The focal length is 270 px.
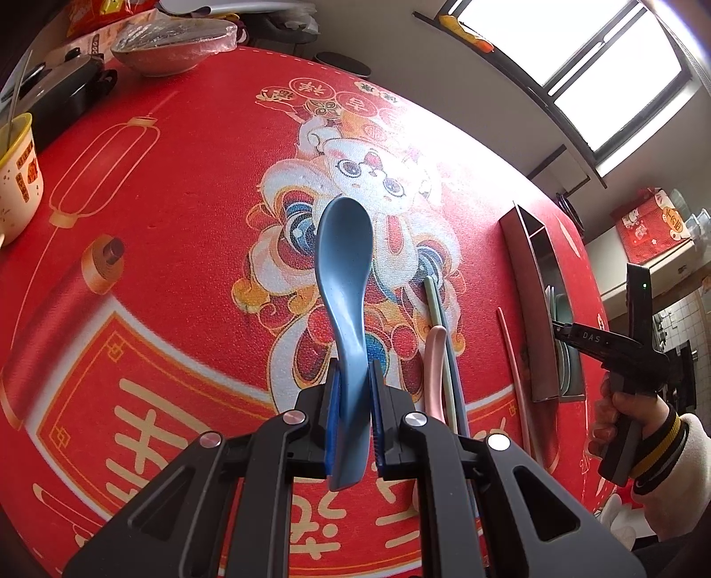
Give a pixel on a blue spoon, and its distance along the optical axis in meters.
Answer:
(345, 267), 0.137 meters

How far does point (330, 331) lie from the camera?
187 millimetres

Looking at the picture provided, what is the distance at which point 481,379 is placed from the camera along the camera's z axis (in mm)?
226

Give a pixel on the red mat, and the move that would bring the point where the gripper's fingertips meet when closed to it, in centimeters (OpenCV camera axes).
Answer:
(178,267), offset (-11.8, -5.4, 2.8)

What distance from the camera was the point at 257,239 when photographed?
192 mm

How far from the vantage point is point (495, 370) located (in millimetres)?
238

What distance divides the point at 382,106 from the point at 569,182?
158.9 centimetres

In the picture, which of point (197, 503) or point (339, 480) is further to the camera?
point (339, 480)

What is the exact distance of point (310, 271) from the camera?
0.656ft

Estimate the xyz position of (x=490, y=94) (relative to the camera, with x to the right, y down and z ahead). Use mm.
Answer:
(632, -922, 884)

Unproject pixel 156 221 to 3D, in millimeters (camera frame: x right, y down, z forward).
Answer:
(-148, -56, 162)

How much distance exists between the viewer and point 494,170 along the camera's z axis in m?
0.461

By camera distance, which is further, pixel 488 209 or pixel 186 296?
pixel 488 209

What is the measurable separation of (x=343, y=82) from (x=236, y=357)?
0.464 metres

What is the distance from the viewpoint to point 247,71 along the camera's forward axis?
0.941 feet

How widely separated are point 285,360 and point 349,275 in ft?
0.235

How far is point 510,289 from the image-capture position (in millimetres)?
304

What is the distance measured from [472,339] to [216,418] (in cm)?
22.3

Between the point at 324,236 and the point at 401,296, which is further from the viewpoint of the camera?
the point at 401,296
